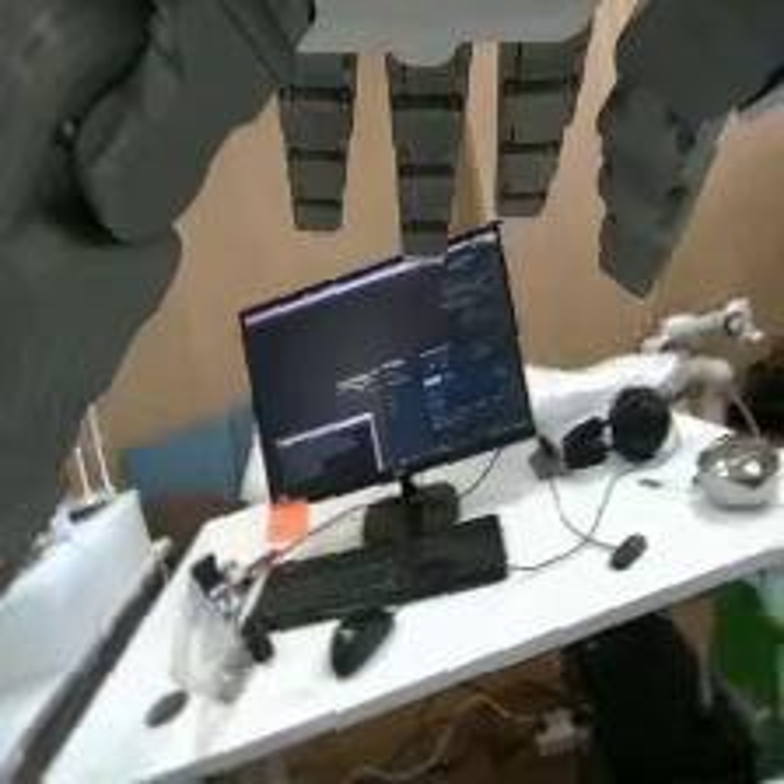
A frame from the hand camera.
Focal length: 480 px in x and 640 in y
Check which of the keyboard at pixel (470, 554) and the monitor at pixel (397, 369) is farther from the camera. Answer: The monitor.
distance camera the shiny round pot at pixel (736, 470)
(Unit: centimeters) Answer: 71.3 cm.
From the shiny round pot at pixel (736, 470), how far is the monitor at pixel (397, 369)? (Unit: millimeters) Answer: 573 mm.
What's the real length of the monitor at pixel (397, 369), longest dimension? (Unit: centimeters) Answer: 52.9 cm.
